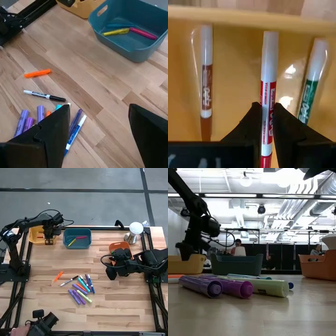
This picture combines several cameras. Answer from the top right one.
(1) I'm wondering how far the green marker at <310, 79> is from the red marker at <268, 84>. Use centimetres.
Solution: ~3.9 centimetres
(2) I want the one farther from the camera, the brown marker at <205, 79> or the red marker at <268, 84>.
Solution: the brown marker
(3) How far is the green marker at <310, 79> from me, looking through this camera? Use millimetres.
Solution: ~114 millimetres
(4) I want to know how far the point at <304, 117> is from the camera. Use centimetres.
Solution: ~13.2 centimetres
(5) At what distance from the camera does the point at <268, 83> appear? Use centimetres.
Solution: ~9.5 centimetres
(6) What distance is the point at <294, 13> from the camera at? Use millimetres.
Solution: ~98 millimetres
